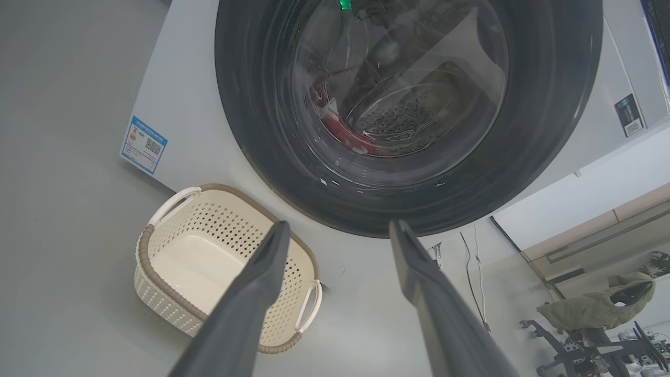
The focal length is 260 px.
real distance the point at (468,222) to the point at (93,46) (millimeters): 877
real distance the point at (342,54) to the point at (288,166) (millimeters): 183
real distance the point at (63,352) to the point at (90,114) (millimeters): 416
distance from camera to the point at (342,54) (millimeters): 372
viewer distance to the point at (93,46) (millimeters): 562
